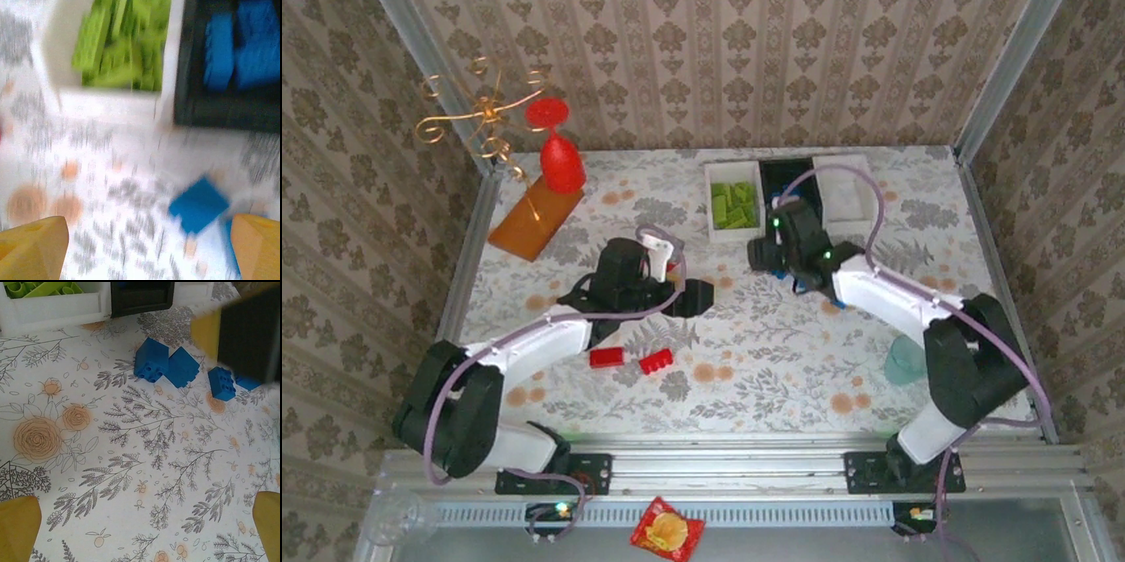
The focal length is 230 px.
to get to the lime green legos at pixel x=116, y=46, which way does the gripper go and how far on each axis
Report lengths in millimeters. left 30 mm, then up 60 mm, then forward 172 mm
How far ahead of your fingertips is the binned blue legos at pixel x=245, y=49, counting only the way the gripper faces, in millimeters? 168 mm
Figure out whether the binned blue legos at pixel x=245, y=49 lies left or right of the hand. right
